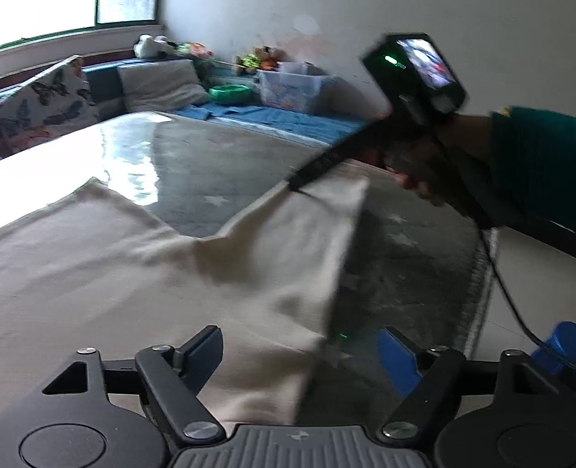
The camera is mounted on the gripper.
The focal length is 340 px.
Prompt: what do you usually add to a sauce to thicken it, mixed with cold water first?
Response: cornstarch

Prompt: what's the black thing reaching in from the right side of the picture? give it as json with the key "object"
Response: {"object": "handheld gripper"}

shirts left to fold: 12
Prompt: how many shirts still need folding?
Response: there are 12 shirts left to fold.

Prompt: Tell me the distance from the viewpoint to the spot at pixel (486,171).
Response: 251 millimetres

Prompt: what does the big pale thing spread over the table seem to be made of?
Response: soft fabric

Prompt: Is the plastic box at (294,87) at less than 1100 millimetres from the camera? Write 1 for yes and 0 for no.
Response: 0

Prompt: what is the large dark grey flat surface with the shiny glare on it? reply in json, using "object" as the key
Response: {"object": "table"}

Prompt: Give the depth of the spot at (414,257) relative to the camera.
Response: 275 millimetres

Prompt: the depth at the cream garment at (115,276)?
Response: 217 millimetres

